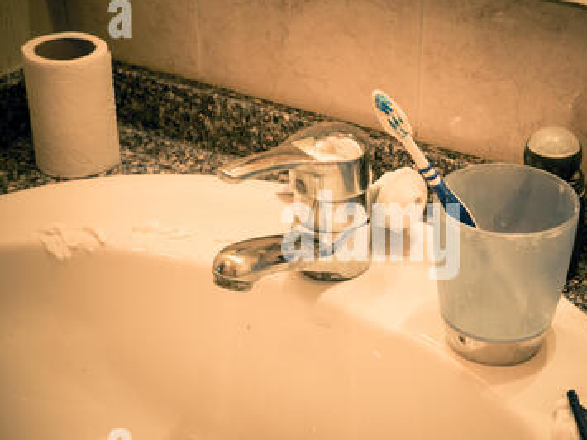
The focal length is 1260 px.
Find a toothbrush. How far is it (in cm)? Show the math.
Position in the image: (419, 157)
Edge pixels: (374, 91), (475, 227)
Size in the image = √((475 - 374)² + (227 - 91)²) = 169 px
Real size ≈ 9.3 cm
Distance = focal length · real size / size in the image = 1260 · 9.3 / 169 = 69.3 cm
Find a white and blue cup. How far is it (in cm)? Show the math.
Position in the image: (505, 260)
Edge pixels: (486, 363), (521, 166)
Size in the image = √((521 - 486)² + (363 - 166)²) = 200 px
Real size ≈ 11.0 cm
Distance = focal length · real size / size in the image = 1260 · 11.0 / 200 = 69.3 cm
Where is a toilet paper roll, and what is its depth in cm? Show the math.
Position in the image: (71, 105)
Edge pixels: (62, 33), (81, 176)
Size in the image = √((81 - 62)² + (176 - 33)²) = 144 px
Real size ≈ 10.1 cm
Distance = focal length · real size / size in the image = 1260 · 10.1 / 144 = 88.4 cm
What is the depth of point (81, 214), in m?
0.830
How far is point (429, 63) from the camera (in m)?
0.855
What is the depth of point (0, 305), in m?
0.817
